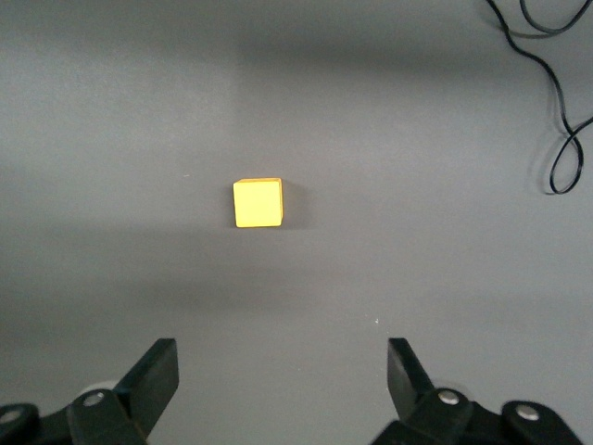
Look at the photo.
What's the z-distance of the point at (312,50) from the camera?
415 millimeters

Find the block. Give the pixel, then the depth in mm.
(258,203), 397 millimeters

